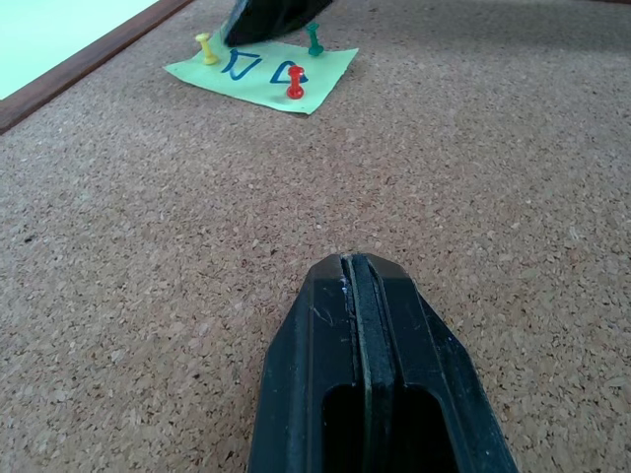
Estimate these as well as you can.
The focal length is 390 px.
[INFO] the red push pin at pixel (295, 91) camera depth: 170 mm
